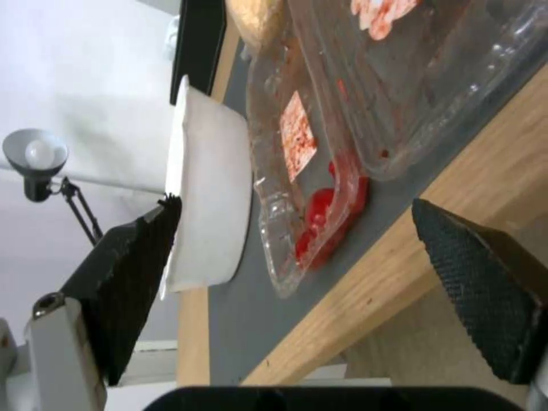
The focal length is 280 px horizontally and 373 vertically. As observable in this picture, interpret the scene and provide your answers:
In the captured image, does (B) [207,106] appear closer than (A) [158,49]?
Yes

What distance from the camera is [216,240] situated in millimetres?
337

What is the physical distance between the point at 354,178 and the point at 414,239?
0.146ft

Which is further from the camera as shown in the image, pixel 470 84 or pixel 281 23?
pixel 281 23

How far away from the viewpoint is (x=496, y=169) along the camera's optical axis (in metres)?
0.116

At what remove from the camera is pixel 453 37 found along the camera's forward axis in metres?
0.137

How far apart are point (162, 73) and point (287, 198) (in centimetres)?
71.5

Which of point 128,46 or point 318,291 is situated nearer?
point 318,291

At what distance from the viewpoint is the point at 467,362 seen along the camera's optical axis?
803mm

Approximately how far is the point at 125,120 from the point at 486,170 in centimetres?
96.1

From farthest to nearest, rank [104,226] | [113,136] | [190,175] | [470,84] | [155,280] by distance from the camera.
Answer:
[104,226] → [113,136] → [190,175] → [470,84] → [155,280]

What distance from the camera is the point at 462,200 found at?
0.419 ft

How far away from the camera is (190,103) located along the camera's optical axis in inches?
12.85

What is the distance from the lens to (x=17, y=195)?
3.086 feet

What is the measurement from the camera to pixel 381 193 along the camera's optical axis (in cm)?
17.2

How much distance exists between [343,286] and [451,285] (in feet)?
0.338

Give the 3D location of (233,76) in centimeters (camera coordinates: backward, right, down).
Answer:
(-51.0, -7.4, -17.4)

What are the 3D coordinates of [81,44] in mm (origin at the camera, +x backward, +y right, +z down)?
(-719, -498, -308)

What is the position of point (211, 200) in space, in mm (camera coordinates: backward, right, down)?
(-317, -71, -3)

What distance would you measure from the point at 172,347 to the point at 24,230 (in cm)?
64.8

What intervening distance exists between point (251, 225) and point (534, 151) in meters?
0.288

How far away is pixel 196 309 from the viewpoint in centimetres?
66.0

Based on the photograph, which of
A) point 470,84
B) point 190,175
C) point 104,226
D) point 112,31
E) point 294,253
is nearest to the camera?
point 470,84
